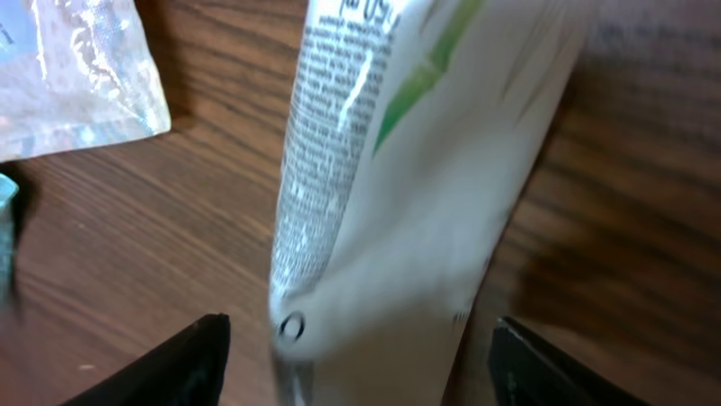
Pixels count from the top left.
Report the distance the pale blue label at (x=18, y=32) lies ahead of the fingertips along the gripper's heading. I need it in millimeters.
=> around 67mm
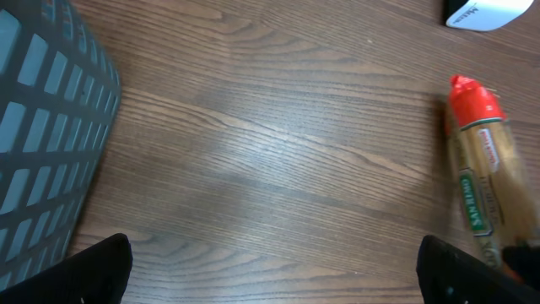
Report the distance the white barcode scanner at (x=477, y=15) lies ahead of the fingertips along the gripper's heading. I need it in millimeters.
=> around 342mm
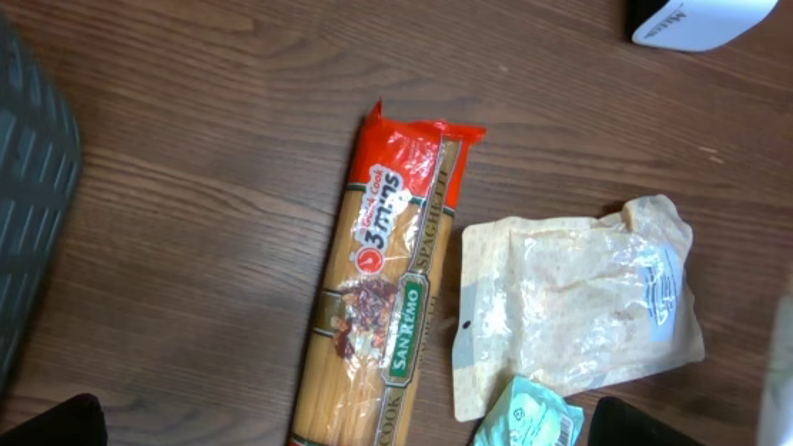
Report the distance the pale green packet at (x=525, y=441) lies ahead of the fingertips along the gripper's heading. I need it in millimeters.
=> around 179mm
